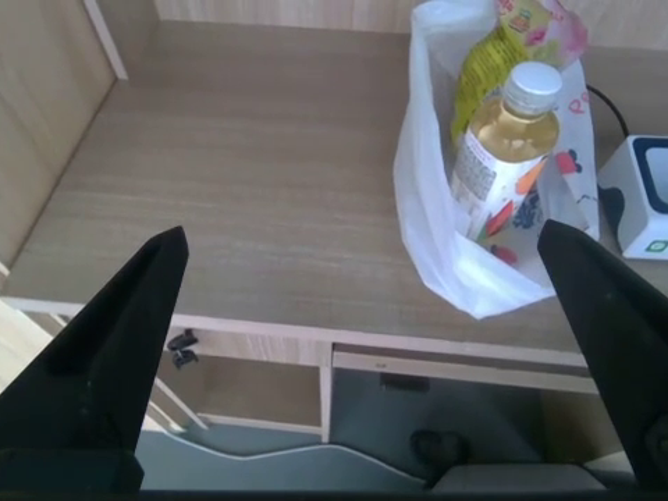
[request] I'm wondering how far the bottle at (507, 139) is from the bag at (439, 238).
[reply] 93 mm or so.
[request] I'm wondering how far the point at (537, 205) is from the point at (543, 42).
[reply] 155 mm or so.
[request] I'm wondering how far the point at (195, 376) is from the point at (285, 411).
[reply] 201 mm or so.
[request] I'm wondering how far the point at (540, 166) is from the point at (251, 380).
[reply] 773 mm or so.
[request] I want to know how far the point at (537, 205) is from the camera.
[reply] It's 481 mm away.
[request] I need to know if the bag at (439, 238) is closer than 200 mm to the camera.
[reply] no
